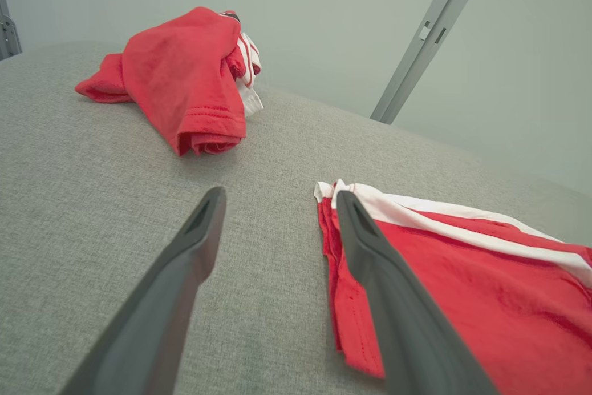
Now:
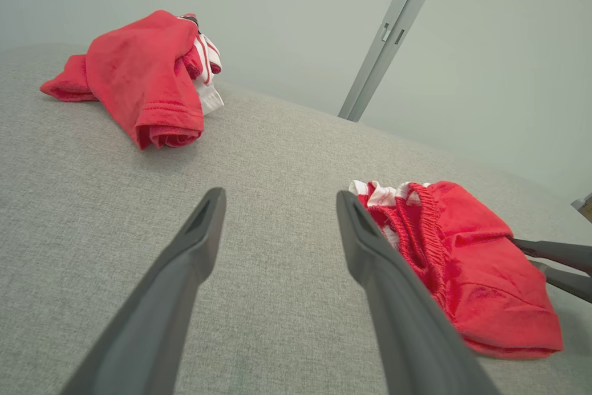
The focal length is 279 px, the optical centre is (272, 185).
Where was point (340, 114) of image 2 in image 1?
[372, 116]
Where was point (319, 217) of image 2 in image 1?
hidden
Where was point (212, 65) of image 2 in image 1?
[253, 66]
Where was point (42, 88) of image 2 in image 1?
[77, 88]
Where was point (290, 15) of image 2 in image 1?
[325, 12]
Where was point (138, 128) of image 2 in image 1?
[180, 135]
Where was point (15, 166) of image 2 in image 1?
[49, 173]
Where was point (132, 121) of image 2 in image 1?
[171, 126]
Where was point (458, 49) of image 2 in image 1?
[504, 50]
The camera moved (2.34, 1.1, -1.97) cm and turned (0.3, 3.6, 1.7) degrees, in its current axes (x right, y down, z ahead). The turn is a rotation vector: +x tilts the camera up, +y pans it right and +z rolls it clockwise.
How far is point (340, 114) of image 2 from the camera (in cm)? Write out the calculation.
Match in image 1: (372, 116)
Lens distortion: small
With the camera's turn undone = (372, 116) rotated by (-0.3, -3.6, -1.7) degrees = (351, 116)
Disparity in x = 351 - 340 = 11 px
Pixels from centre = 351 - 272 = 79 px
Depth = (focal length * move right - pixels from centre * move ahead) / disparity = (279 * 2.34 - 79 * (-1.97)) / 11 = (652.86 - (-155.63)) / 11 = 808.49 / 11 = 73.5 cm
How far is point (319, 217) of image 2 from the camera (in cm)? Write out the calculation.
Match in image 1: hidden, so can't triangulate
Depth by eye: about 24.9 cm
